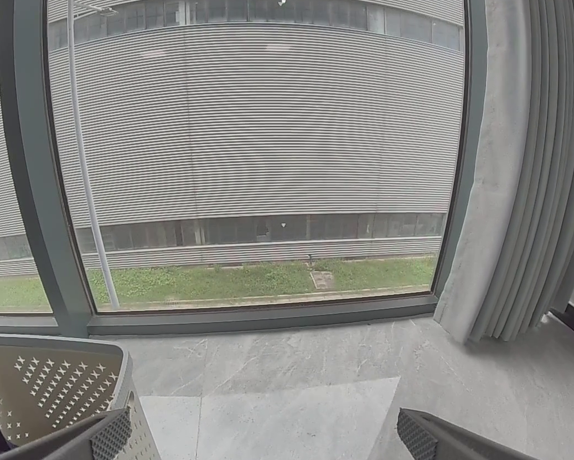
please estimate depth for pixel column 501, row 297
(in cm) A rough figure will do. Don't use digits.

Eighty-seven centimetres.

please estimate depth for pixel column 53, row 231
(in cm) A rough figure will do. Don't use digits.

Seventy-five centimetres.

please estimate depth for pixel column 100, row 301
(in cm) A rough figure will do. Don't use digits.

Ninety-six centimetres.

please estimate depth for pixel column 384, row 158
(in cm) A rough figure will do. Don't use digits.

Ninety-nine centimetres.

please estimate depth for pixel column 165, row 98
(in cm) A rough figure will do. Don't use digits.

Eighty centimetres.

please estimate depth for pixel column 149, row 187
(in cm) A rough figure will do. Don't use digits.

Eighty-seven centimetres.

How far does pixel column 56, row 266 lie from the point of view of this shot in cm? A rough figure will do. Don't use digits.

Seventy-five centimetres.

